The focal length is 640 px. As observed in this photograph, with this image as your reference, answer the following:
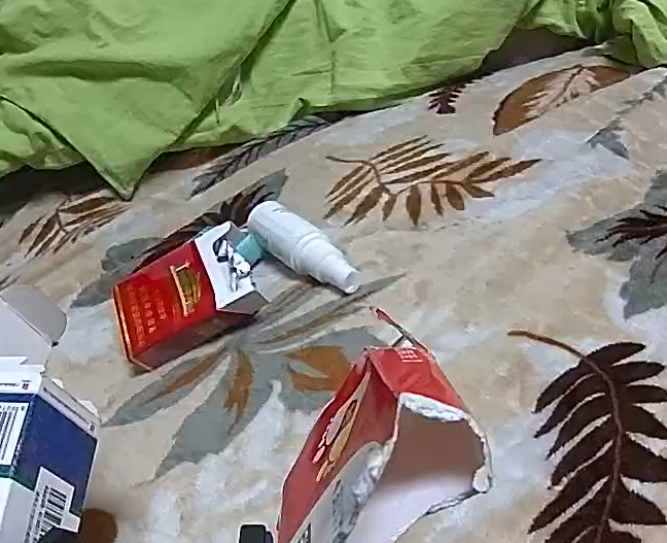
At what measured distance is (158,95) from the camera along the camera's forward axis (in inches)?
23.87

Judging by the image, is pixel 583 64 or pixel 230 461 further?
pixel 583 64

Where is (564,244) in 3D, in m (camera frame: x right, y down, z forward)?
(0.130, -0.018, 0.340)

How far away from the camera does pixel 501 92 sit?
573 millimetres

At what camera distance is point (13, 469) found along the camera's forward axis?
0.528 ft

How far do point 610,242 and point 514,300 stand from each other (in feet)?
0.24

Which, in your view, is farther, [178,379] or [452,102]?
[452,102]

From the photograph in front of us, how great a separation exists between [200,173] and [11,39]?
0.908 ft

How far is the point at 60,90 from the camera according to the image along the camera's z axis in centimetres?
59.9

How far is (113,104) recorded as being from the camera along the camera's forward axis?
0.60 metres

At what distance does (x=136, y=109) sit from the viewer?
0.61m

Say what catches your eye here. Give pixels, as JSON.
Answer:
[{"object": "torn red carton", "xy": [366, 460]}]

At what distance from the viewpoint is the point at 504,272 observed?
336mm

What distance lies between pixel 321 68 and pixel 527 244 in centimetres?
37.0

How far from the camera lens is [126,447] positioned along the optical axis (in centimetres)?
30.8

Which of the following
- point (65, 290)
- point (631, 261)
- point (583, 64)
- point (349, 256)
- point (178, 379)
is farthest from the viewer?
point (583, 64)

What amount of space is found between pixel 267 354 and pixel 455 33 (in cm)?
41.8

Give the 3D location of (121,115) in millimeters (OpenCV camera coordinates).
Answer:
(-209, -163, 604)
